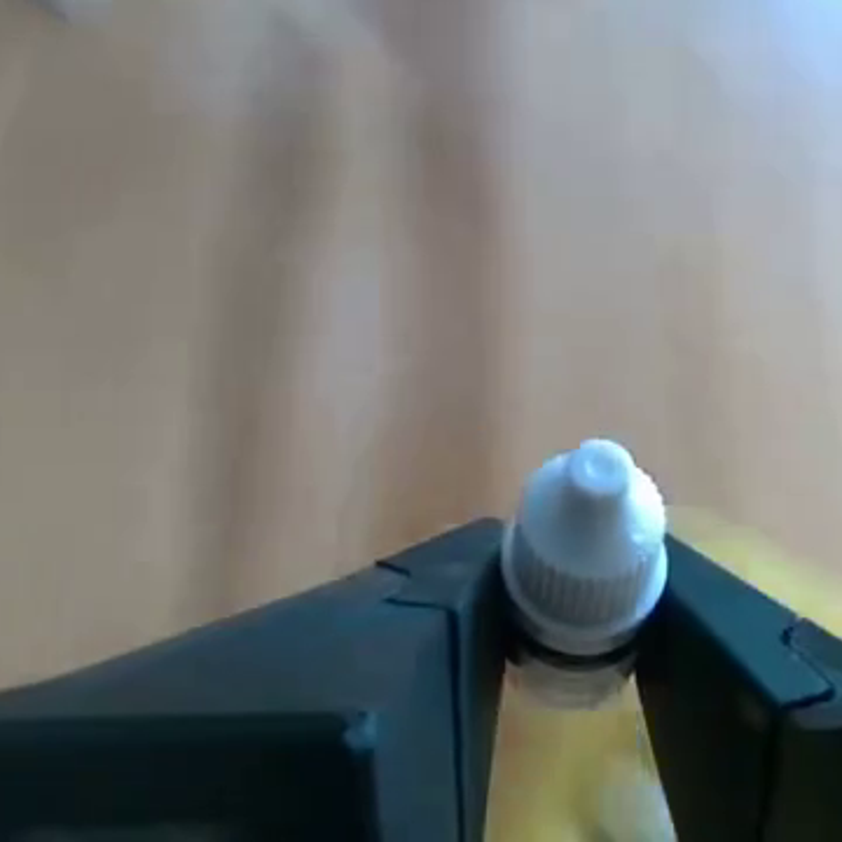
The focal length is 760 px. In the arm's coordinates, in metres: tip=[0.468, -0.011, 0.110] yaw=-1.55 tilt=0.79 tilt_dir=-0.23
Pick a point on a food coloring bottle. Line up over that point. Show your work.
Food coloring bottle: at (590, 543)
Where the gripper would land: (574, 552)
Offset right in the picture ~ -0.008 m (as if seen from straight overhead; perspective puts the point's pixel right of the landing spot)
Offset up in the picture ~ -0.006 m
Picture right, in the arm's axes = (cos(yaw), sin(yaw)) = (cos(-1.55), sin(-1.55)) = (0.021, -1.000)
Picture up, in the arm's axes = (-sin(yaw), cos(yaw)) = (1.000, 0.021)
Move = offset right * picture right + offset up * picture up = -0.008 * (0.021, -1.000) + (-0.006) * (1.000, 0.021) = (-0.006, 0.008) m
Goal = tip + move = (0.468, -0.011) + (-0.006, 0.008) = (0.462, -0.003) m
Length of the move = sqrt((-0.006)**2 + 0.008**2) = 0.010 m
Lined up to begin with (within 0.02 m)? 0.010 < 0.02, so yes
